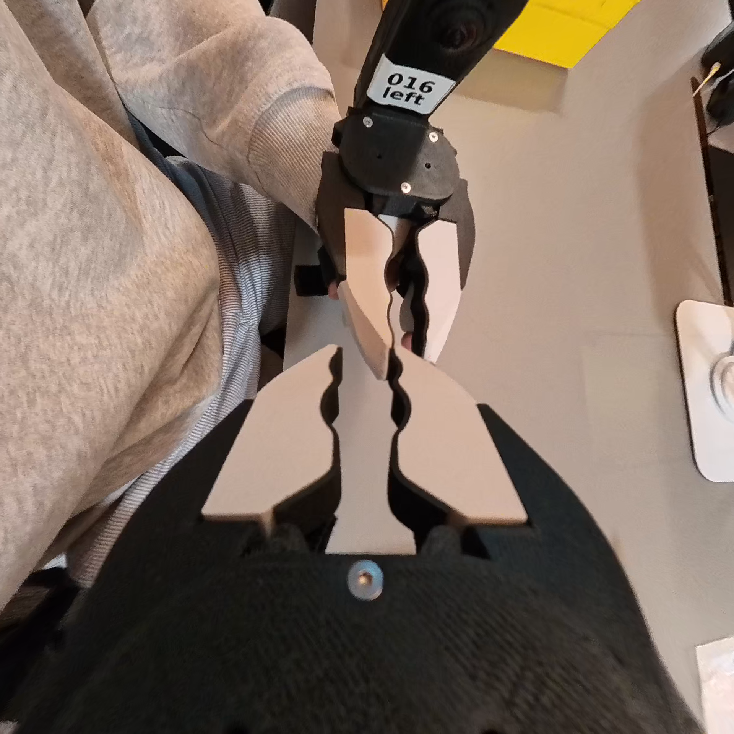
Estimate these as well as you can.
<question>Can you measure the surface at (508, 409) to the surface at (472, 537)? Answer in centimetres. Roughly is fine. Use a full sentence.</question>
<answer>From the surface at (508, 409) to the surface at (472, 537) it is 28 centimetres.</answer>
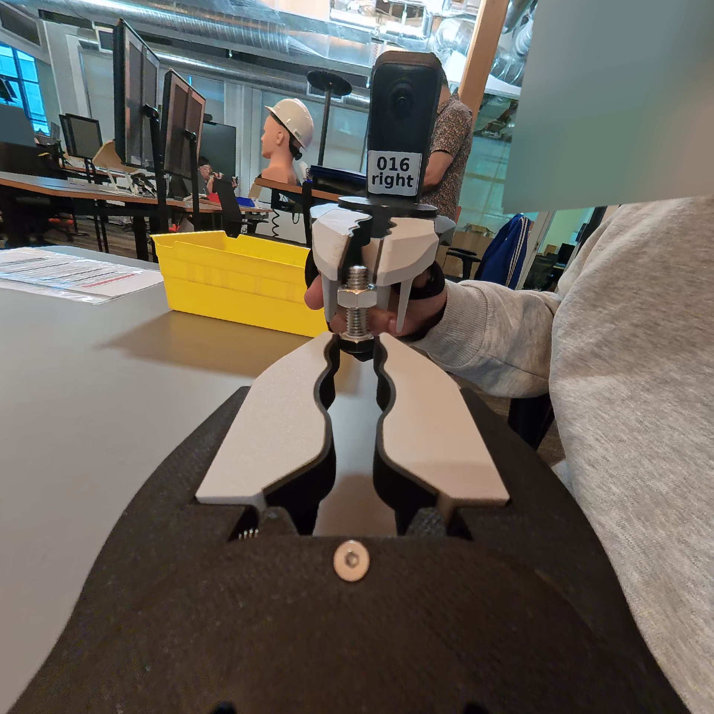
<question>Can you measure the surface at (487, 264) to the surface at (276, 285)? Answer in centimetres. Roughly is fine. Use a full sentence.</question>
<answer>From the surface at (487, 264) to the surface at (276, 285) it is 212 centimetres.</answer>
